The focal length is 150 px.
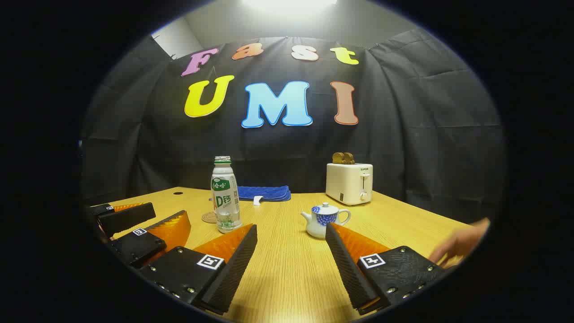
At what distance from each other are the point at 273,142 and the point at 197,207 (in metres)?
0.485

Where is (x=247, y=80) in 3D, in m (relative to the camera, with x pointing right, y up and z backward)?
(-0.246, 0.585, -0.697)

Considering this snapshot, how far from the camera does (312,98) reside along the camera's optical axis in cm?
70.1

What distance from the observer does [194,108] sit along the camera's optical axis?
65.5 cm

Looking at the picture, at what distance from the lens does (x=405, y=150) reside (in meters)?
0.540

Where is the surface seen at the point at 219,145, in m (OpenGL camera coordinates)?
(-0.364, 0.123, -0.693)

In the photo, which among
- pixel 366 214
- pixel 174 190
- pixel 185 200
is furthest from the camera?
pixel 174 190

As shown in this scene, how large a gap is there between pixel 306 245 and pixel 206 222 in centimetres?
27.6

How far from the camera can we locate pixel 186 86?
65.0cm

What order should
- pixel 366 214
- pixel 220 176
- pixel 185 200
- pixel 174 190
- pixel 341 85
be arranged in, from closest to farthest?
pixel 220 176 < pixel 366 214 < pixel 185 200 < pixel 174 190 < pixel 341 85

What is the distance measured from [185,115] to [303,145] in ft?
2.414

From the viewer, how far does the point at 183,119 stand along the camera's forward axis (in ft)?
2.125

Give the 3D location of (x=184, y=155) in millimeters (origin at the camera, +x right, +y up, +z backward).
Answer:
(-609, 63, -671)

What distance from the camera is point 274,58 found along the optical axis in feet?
2.341

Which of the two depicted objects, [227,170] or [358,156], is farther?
[358,156]

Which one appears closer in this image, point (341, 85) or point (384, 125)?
point (384, 125)

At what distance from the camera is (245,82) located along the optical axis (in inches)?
27.41

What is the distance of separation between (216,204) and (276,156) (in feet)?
1.544

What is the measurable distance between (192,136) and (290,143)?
0.567 meters

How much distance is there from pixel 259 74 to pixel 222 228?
909mm

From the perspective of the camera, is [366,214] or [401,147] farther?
[401,147]

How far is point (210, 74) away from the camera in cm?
68.0

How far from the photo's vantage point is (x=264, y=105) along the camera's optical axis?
69.0 centimetres
